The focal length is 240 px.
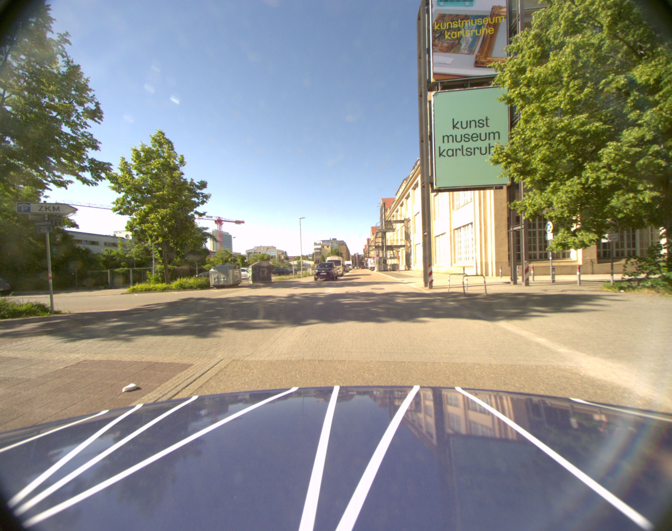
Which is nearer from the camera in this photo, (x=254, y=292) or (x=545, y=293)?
(x=545, y=293)

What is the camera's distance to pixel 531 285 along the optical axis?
1301cm

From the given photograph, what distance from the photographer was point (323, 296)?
1181cm

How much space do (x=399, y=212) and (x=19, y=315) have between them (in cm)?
5988

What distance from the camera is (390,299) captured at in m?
10.5

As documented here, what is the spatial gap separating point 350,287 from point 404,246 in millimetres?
36772

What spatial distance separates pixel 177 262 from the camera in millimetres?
43263

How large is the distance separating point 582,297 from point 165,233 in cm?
2251

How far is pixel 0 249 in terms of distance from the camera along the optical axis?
2203cm

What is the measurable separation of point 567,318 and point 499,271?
12922 mm

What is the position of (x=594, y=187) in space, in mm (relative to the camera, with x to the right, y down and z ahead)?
(8261, -2586, 7572)

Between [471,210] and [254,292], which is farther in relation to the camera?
[471,210]

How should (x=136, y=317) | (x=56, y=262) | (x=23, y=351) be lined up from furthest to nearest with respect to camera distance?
1. (x=56, y=262)
2. (x=136, y=317)
3. (x=23, y=351)

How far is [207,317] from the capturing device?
24.4 feet

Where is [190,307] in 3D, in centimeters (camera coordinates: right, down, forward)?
(-564, 151, 906)

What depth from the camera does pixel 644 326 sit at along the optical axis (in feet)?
17.6

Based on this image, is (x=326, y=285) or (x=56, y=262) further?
(x=56, y=262)

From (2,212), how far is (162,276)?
16.6 m

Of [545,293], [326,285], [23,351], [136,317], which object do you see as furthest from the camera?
[326,285]

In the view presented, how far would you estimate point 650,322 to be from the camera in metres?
5.61

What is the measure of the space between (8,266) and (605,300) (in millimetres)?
42853

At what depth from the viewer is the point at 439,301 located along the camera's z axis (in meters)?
10.1

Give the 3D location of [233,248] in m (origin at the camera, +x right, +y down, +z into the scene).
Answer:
(-27.64, -5.26, 63.03)
